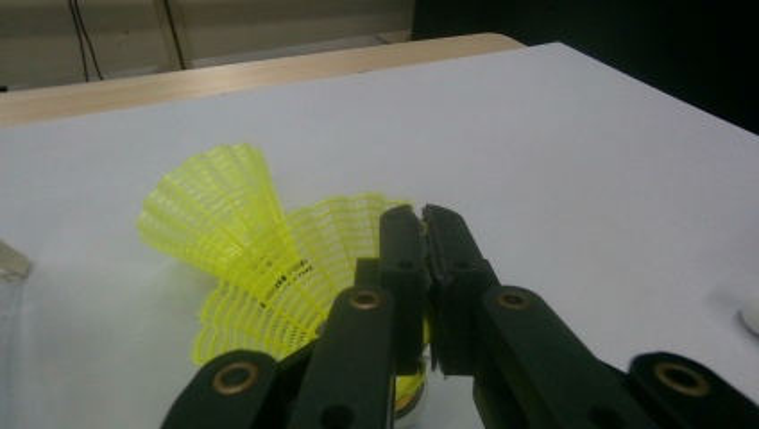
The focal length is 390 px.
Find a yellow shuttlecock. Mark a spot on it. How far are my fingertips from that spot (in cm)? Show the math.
Where the fingertips would meet: at (412, 240), depth ≈ 11.4 cm
Yellow shuttlecock: at (212, 204), depth ≈ 15.5 cm
Forward = object depth − fingertip depth = 15.5 − 11.4 = 4.1 cm
Right of the fingertips ≈ -7.7 cm
Down from the fingertips ≈ -1.2 cm
Distance = √(forward² + right² + down²) = √(4.1² + (-7.7)² + (-1.2)²) = 8.8 cm
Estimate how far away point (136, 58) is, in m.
1.200
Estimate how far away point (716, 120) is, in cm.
36.2
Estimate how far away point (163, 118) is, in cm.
27.9
